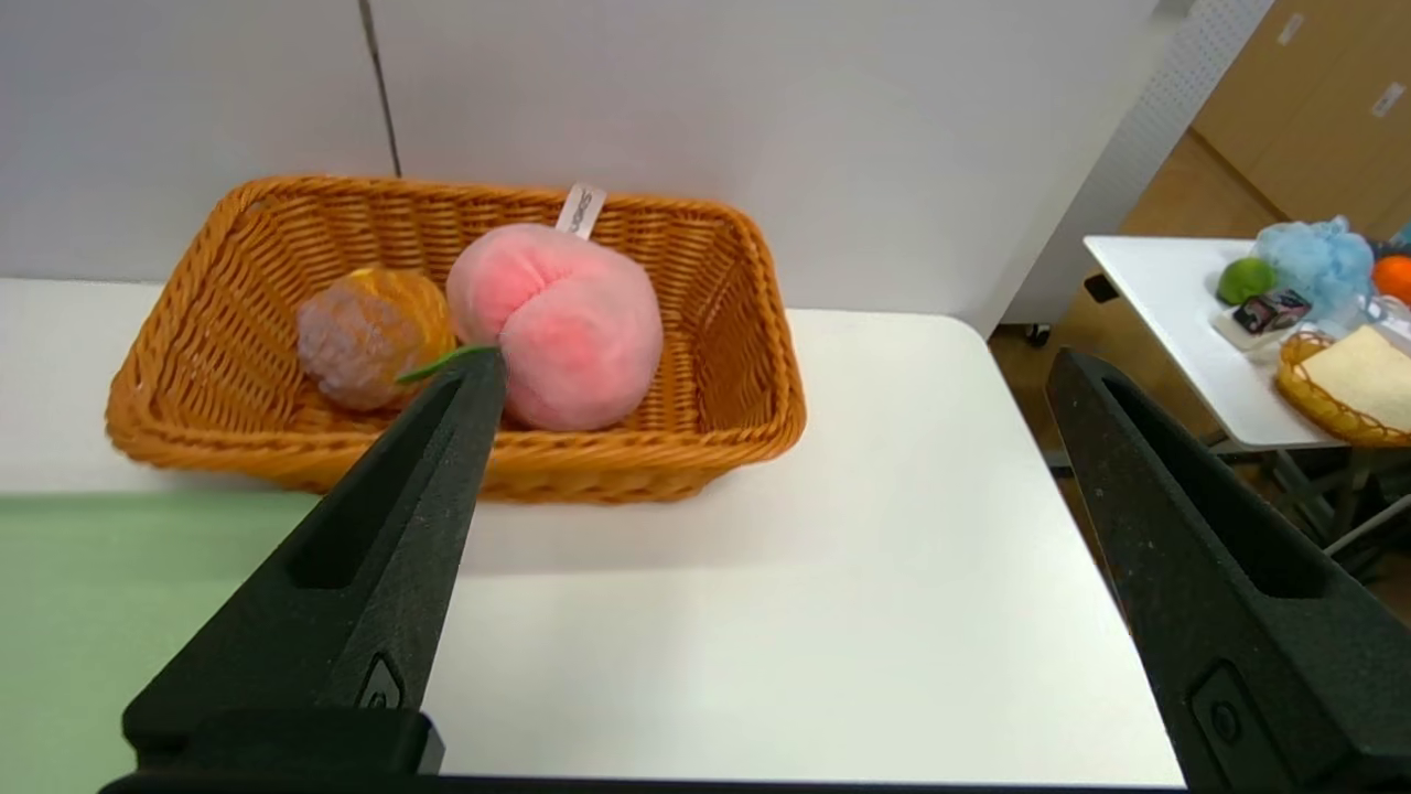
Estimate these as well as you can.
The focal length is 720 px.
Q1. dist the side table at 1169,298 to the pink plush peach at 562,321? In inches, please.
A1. Just about 42.4 inches.

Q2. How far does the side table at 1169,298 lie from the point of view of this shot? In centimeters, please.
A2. Its depth is about 108.7 centimeters.

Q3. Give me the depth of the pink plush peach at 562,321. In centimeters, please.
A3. Maybe 34.4 centimeters.

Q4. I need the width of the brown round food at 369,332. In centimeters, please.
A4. Probably around 7.6 centimeters.

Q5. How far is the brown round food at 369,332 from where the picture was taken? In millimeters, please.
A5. Close to 342 millimeters.

